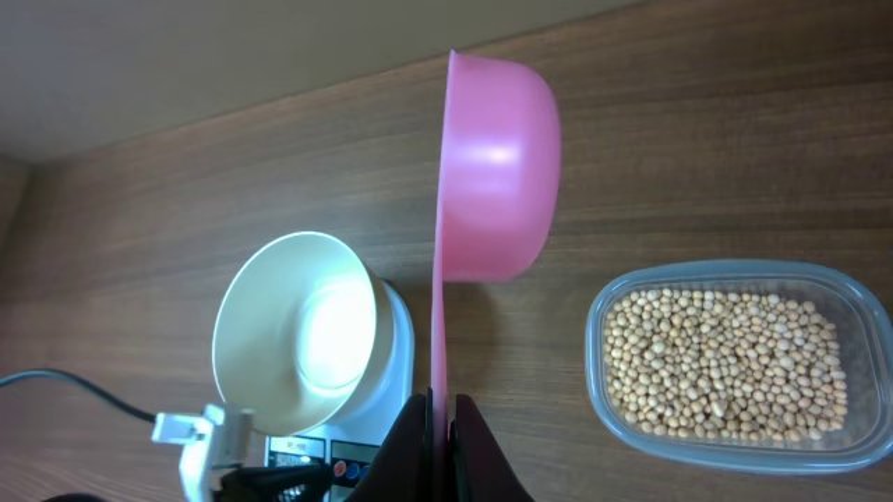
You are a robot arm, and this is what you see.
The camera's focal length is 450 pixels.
gripper aperture needed for the beans at [726, 364]?
Answer:
around 9.2 cm
camera to the pink scoop at [496, 154] distance pls
Answer:
around 10.4 cm
